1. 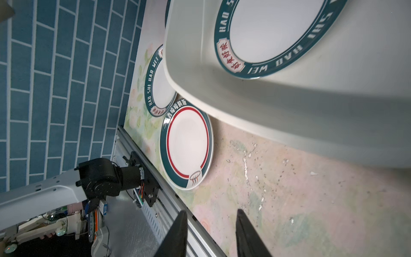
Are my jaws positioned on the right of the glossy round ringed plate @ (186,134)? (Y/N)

Y

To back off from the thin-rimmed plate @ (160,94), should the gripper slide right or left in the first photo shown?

Right

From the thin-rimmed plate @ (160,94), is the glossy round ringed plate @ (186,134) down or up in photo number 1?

Down

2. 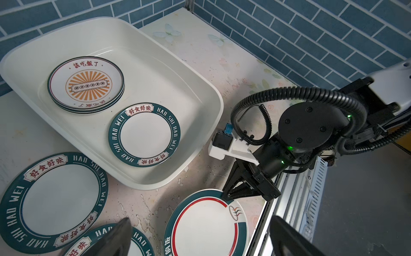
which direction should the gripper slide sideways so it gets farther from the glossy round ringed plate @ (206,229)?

Left

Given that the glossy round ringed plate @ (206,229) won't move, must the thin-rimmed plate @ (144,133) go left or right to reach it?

Right

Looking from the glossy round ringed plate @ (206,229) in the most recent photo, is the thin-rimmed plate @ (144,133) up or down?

Up

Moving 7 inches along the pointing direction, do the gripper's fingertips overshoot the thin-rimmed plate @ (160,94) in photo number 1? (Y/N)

N

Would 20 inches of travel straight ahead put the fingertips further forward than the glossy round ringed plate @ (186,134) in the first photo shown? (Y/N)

Y

